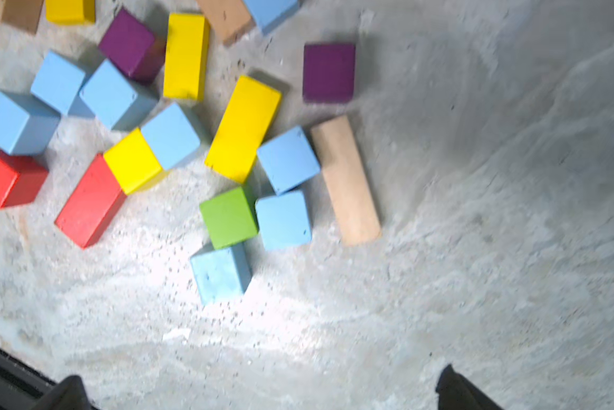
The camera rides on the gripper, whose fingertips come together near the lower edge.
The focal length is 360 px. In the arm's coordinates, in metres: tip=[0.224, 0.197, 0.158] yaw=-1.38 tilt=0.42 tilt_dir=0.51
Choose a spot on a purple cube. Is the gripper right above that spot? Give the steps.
Purple cube: pixel (328, 72)
Going straight down, the gripper lands at: (286, 254)
Gap right in the picture ≈ 0.024 m
Gap up in the picture ≈ 0.107 m
Picture right, in the arm's axes = (cos(yaw), sin(yaw)) = (cos(-1.38), sin(-1.38)) = (0.190, -0.982)
Picture up, in the arm's axes = (-sin(yaw), cos(yaw)) = (0.982, 0.190)
Move = gap right × picture right + gap up × picture up = 0.024 × (0.190, -0.982) + 0.107 × (0.982, 0.190) = (0.110, -0.003) m
New position = tip + move = (0.224, 0.197) + (0.110, -0.003) = (0.334, 0.194) m
Distance to move = √(0.110² + (-0.003)²) = 0.110 m
Lined up (within 0.02 m)? 0.110 ≥ 0.02, so no
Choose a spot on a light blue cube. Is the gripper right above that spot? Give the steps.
Light blue cube: pixel (19, 122)
Going straight down, the gripper lands at: (286, 254)
Gap right in the picture ≈ -0.177 m
Gap up in the picture ≈ 0.083 m
Picture right, in the arm's axes = (cos(yaw), sin(yaw)) = (cos(-1.38), sin(-1.38)) = (0.190, -0.982)
Picture up, in the arm's axes = (-sin(yaw), cos(yaw)) = (0.982, 0.190)
Move = gap right × picture right + gap up × picture up = -0.177 × (0.190, -0.982) + 0.083 × (0.982, 0.190) = (0.048, 0.190) m
New position = tip + move = (0.224, 0.197) + (0.048, 0.190) = (0.272, 0.387) m
Distance to move = √(0.048² + 0.190²) = 0.196 m
Lined up (within 0.02 m)? 0.196 ≥ 0.02, so no
